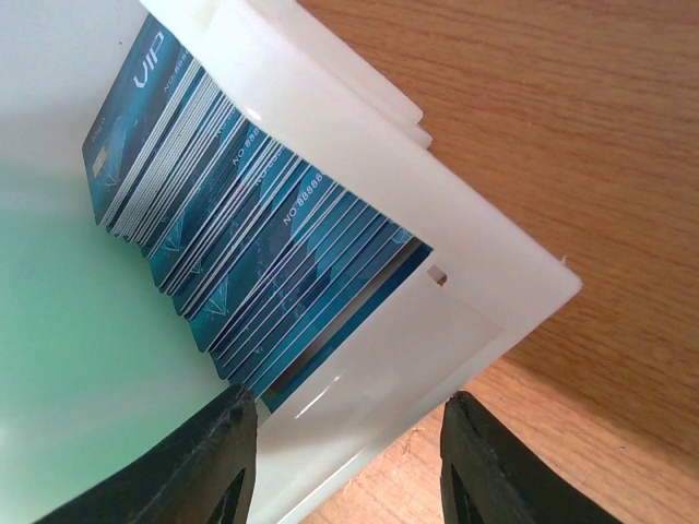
Roughly how far is the spot at pixel (387,161) from the spot at pixel (223,286) in the actual scene?

80 mm.

Along the viewing direction, how far away is the spot at pixel (34,54)?

159 mm.

Depth difference? the spot at pixel (184,281) vs. the spot at pixel (418,35).

26 mm.

From this vantage point, how far off is the spot at pixel (651,496)?

94 mm.

Report the depth value at the spot at pixel (680,352).

91 mm.

Is the spot at pixel (387,161) nearer to the camera than the spot at pixel (223,286), or the other way round?

The spot at pixel (387,161).

How far from the spot at pixel (184,281) is the spot at pixel (680,352)?

139 mm.

